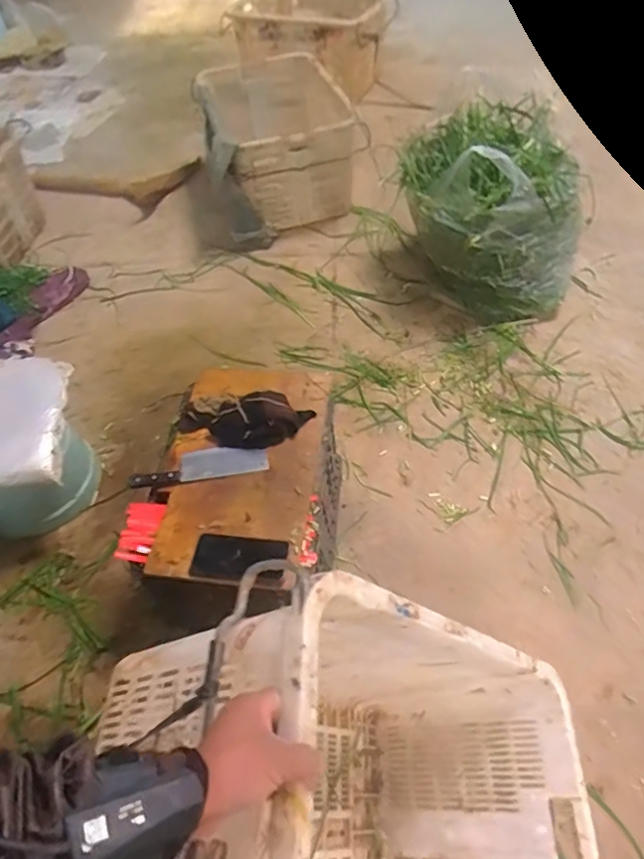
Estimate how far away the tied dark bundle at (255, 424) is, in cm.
112.6
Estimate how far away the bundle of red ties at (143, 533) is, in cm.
103.6
